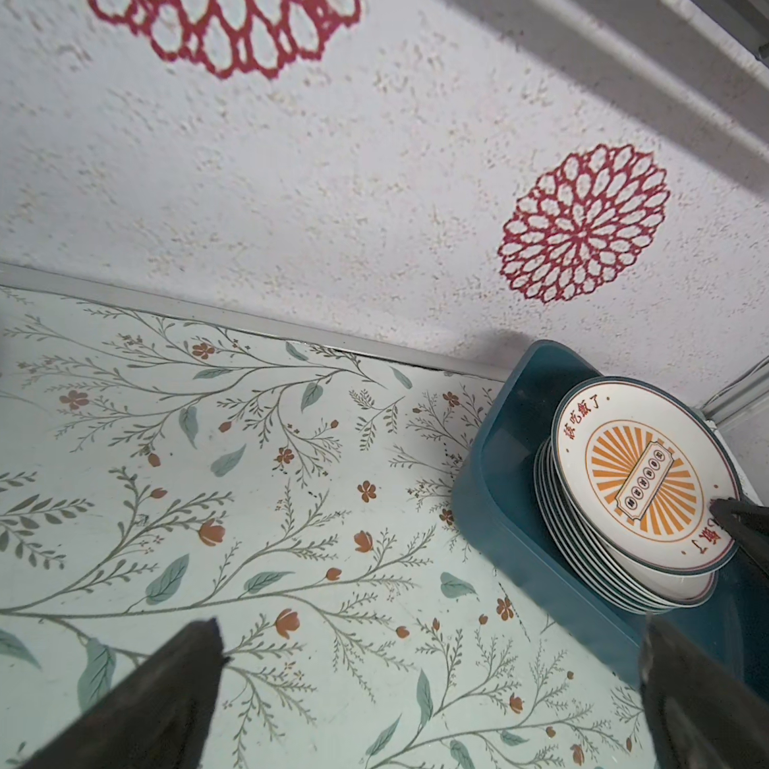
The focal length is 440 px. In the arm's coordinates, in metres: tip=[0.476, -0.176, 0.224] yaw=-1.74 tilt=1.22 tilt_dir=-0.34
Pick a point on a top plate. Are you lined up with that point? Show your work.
Top plate: at (641, 480)
Spot straight below the gripper: (255, 745)
Error right in the picture ≈ 0.293 m
Error up in the picture ≈ 0.189 m
Picture right, in the arm's axes = (cos(yaw), sin(yaw)) = (cos(-1.74), sin(-1.74)) = (-0.168, -0.986)
Picture up, in the arm's axes = (-sin(yaw), cos(yaw)) = (0.986, -0.168)
Move = error right * picture right + error up * picture up = 0.293 * (-0.168, -0.986) + 0.189 * (0.986, -0.168) = (0.137, -0.321) m
Target = tip + move = (0.476, -0.176) + (0.137, -0.321) = (0.613, -0.497) m
Distance to move = sqrt(0.137^2 + (-0.321)^2) = 0.349 m
Lined up (within 0.02 m)? 0.349 >= 0.02, so no
